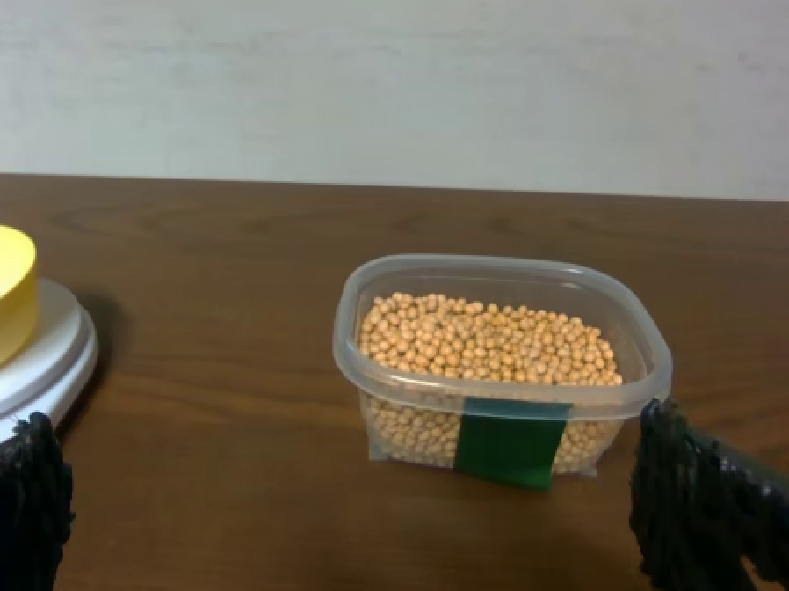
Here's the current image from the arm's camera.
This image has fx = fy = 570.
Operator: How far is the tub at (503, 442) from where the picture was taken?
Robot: 10.6 inches.
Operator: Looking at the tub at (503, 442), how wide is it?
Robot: 6.1 inches.
